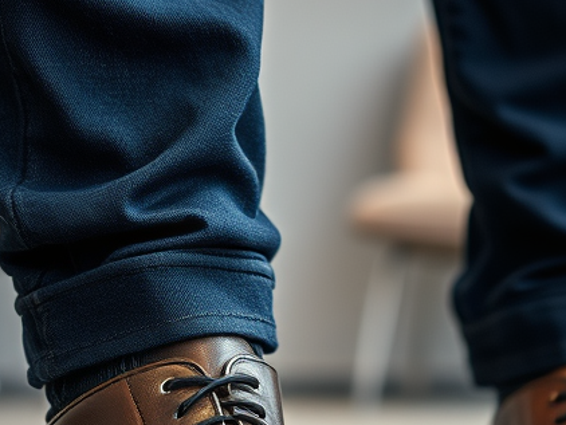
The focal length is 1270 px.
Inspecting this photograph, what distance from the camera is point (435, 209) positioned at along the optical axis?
229 cm

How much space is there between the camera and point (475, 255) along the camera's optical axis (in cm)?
66

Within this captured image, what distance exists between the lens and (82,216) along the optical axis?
460mm

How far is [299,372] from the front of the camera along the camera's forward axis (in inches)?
119

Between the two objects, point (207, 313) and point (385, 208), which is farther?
point (385, 208)

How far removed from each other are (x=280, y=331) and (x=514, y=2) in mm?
2413

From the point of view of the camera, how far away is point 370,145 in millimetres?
3048

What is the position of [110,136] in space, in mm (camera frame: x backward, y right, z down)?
(-473, -62, -27)

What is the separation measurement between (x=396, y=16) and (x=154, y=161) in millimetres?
2654

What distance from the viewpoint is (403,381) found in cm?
295

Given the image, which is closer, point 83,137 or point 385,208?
point 83,137

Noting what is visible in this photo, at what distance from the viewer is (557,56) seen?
2.09 feet

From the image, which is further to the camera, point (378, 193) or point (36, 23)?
point (378, 193)

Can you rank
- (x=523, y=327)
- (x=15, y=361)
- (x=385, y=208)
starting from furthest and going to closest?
(x=15, y=361) > (x=385, y=208) > (x=523, y=327)

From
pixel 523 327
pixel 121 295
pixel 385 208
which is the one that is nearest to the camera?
pixel 121 295

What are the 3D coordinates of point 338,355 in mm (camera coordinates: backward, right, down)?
(-2997, 132, 341)

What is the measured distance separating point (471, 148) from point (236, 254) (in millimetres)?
202

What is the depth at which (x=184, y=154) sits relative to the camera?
0.48 m

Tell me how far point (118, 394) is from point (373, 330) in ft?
7.99

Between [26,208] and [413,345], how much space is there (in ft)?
8.27

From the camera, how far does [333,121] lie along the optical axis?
3062mm

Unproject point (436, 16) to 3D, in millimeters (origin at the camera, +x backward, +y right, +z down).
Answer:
(-661, 79, -100)

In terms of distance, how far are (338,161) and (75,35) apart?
2.58 metres
